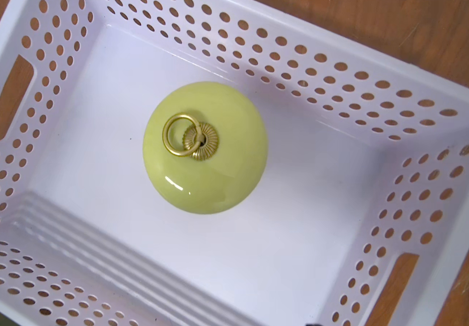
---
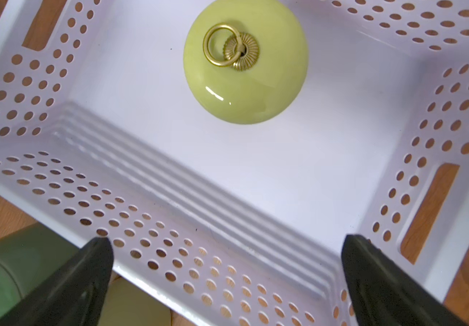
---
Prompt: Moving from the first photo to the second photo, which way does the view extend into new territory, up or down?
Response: down

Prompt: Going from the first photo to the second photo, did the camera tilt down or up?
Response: down

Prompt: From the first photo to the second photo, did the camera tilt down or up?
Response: down

